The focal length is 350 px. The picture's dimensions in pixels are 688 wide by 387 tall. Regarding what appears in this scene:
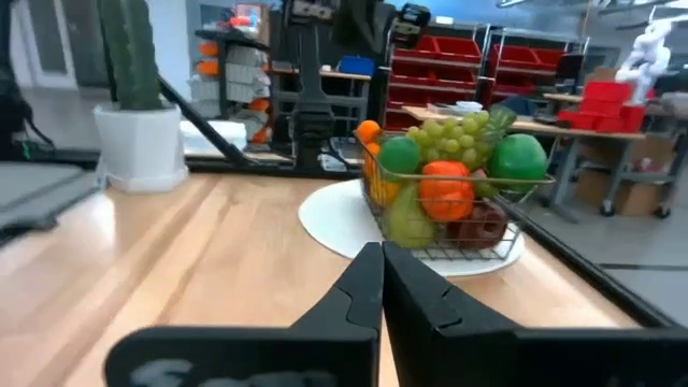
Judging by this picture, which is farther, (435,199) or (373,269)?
(435,199)

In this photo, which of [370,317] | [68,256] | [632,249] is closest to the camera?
[370,317]

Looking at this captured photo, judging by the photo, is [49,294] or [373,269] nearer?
[373,269]

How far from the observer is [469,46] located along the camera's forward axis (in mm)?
4270

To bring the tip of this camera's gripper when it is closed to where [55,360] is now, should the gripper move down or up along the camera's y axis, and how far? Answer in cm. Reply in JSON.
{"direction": "down", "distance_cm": 11.2}

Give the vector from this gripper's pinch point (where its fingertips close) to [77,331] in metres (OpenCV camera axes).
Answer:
(-0.244, 0.101, 0.192)

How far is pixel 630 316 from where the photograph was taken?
0.363 m

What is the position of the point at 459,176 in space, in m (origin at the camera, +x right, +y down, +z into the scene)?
(0.138, -0.023, 0.418)

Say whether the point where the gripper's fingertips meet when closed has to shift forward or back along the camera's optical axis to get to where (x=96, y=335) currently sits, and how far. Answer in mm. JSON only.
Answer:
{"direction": "forward", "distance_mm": 189}

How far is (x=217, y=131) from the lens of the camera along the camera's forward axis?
70.9 cm

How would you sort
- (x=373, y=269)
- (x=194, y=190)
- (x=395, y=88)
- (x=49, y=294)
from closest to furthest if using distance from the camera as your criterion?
(x=373, y=269) < (x=49, y=294) < (x=194, y=190) < (x=395, y=88)

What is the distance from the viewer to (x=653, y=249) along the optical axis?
85.53 inches

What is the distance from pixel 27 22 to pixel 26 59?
49.3cm

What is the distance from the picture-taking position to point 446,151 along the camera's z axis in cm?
44.0

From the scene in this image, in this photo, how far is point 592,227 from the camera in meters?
2.467

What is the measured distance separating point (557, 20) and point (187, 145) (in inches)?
207.99

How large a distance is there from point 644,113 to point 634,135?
170mm

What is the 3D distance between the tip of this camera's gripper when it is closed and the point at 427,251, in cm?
37.1

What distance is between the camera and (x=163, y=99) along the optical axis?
643mm

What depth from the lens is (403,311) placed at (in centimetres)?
7.7

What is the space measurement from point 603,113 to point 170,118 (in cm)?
297.4

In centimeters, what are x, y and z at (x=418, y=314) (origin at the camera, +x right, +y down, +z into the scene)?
(1.4, 2.3, 6.6)

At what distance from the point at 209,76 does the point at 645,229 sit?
333.2 cm

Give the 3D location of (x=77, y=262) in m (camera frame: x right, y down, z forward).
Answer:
(-0.308, 0.077, 0.396)

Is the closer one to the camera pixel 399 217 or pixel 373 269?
pixel 373 269

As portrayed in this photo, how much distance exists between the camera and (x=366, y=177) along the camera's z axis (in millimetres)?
598

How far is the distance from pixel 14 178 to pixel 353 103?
13.161 ft
